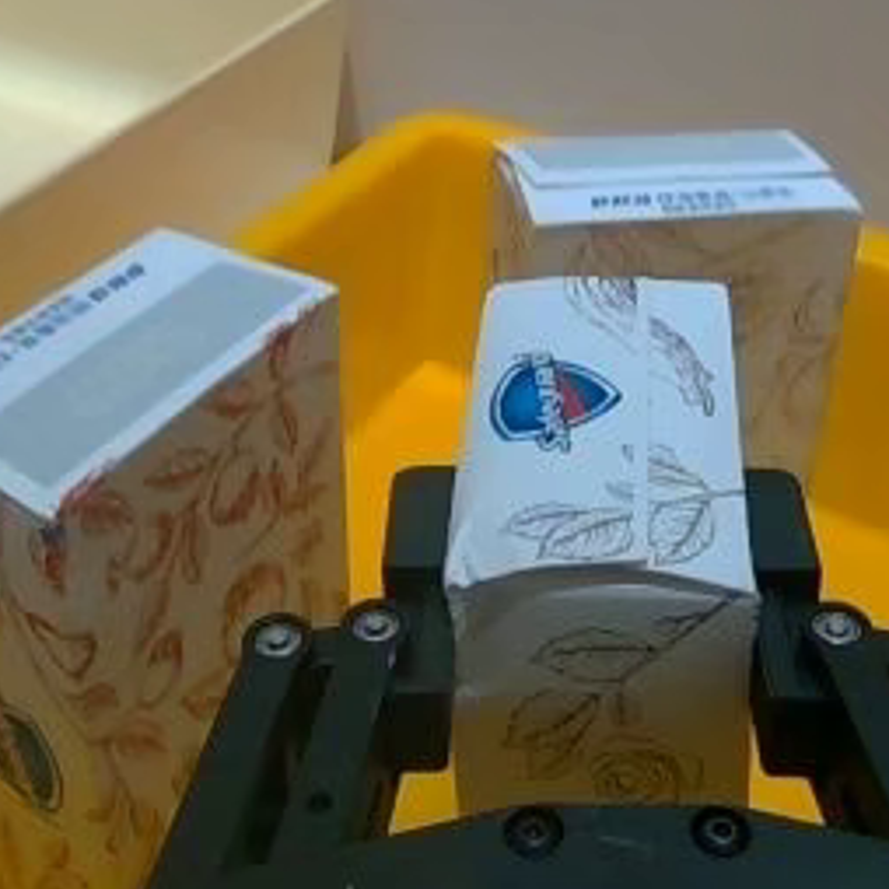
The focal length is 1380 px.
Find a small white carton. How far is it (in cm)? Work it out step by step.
Location: (596, 554)
Edges: (448, 548), (748, 536)
Size in pixels = √((748 - 448)² + (548 - 536)²) = 300 px
True size ≈ 3.3 cm
Distance from the camera = focal length · true size / size in pixels = 1380 · 3.3 / 300 = 15.2 cm
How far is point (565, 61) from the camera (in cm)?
41.2
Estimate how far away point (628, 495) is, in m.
0.156
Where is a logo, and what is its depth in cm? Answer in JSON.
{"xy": [544, 397], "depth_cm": 16.6}
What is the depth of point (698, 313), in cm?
17.7
